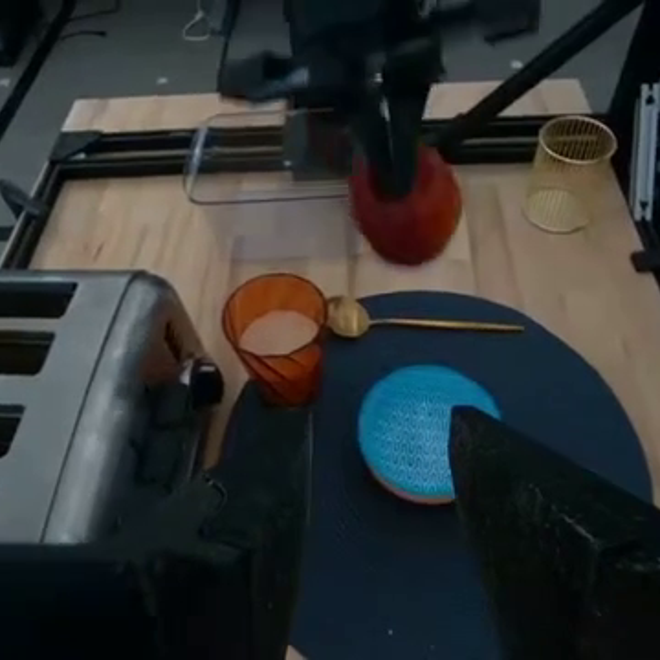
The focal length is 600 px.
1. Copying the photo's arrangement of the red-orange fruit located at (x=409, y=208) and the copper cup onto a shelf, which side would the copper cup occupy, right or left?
Left.
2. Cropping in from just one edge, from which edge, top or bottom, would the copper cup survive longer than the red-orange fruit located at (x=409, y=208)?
Top.
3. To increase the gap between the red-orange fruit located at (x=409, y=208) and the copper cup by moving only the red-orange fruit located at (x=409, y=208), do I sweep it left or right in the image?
Right.
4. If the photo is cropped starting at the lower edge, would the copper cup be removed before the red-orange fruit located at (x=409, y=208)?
Yes.
